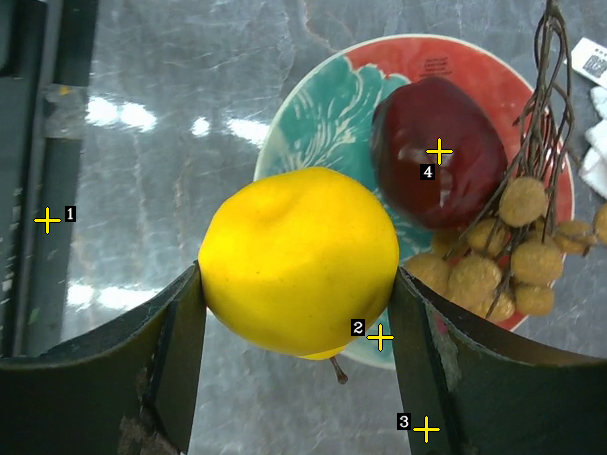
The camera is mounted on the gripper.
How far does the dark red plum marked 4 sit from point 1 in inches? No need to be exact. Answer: 10 inches
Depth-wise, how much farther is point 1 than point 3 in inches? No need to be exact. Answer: 6 inches
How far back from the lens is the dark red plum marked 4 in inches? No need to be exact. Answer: 8 inches
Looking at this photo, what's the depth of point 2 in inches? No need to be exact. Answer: 10 inches
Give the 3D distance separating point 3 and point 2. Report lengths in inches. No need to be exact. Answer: 6 inches
